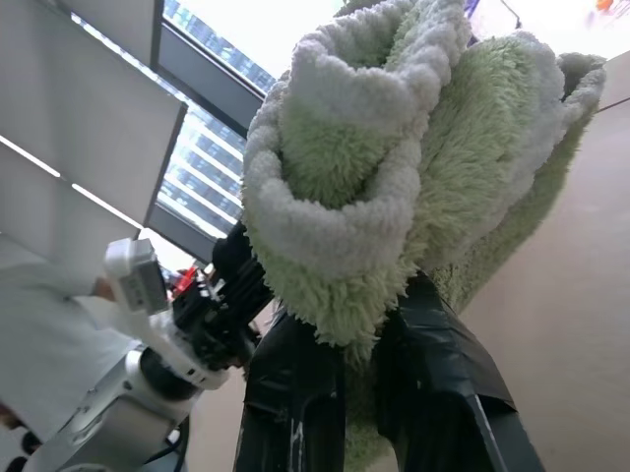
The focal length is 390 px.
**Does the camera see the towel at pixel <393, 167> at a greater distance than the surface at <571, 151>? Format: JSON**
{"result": false}

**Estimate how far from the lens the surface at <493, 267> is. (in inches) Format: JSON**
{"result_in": 4.3}

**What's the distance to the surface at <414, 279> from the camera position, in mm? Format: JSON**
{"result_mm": 67}

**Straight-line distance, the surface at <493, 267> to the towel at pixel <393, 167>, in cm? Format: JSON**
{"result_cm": 6.8}

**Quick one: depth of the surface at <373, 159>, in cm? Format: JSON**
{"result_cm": 6.0}

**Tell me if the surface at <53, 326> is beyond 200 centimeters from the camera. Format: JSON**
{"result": false}

